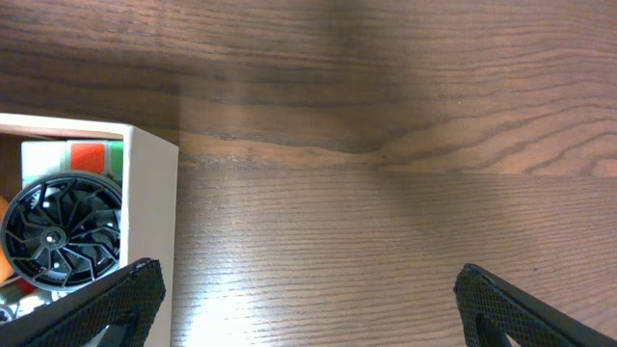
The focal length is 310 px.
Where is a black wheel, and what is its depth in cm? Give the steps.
Position in the image: (61, 225)
Edge pixels: (59, 290), (61, 174)
Apparent size = √((61 - 59)² + (290 - 174)²) = 116 px
True size ≈ 4.9 cm
Depth = focal length · true size / apparent size = 310 · 4.9 / 116 = 13.1 cm
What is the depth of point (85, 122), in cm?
11.7
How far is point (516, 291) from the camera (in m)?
0.074
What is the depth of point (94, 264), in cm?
13.5
